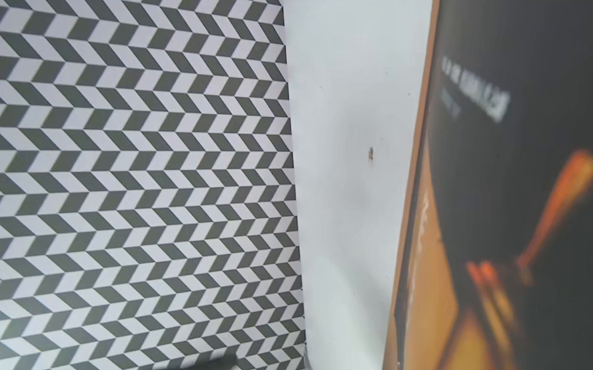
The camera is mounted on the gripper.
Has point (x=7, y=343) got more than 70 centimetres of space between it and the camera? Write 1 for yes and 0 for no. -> 0
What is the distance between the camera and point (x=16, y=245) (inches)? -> 19.7 inches
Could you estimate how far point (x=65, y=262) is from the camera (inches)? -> 20.2 inches
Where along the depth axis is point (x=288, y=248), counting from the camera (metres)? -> 0.566 metres
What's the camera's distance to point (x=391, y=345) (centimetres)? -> 21.9 centimetres
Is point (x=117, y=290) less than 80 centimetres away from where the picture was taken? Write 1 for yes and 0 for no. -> 1
